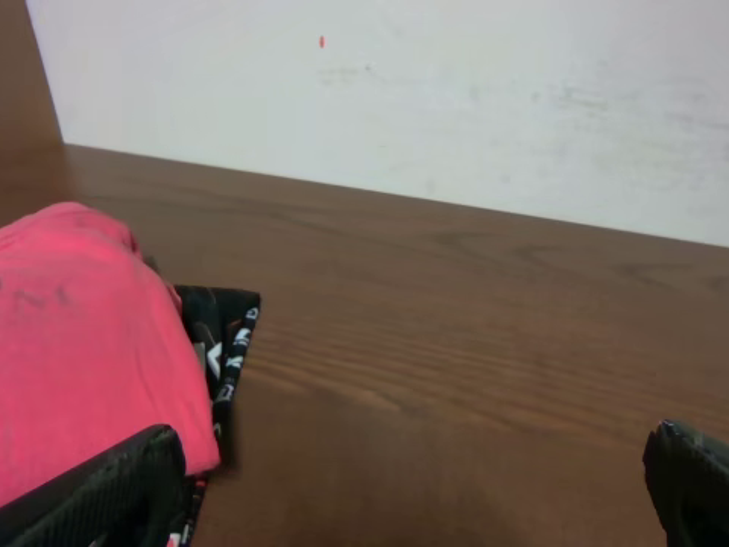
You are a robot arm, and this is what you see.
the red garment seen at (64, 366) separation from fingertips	21 cm
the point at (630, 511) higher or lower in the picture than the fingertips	lower
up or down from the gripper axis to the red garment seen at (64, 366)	down
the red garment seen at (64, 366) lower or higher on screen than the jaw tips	higher
